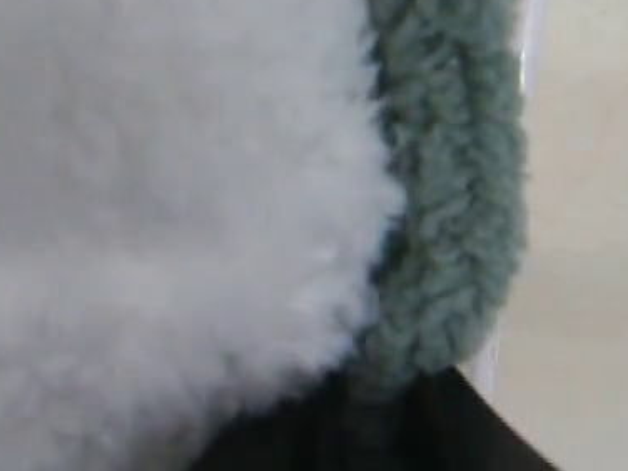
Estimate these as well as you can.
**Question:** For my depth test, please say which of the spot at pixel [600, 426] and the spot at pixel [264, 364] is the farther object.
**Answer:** The spot at pixel [600, 426].

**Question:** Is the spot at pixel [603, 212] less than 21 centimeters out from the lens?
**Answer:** Nope.

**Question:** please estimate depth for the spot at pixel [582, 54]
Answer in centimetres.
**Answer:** 27.7 centimeters.

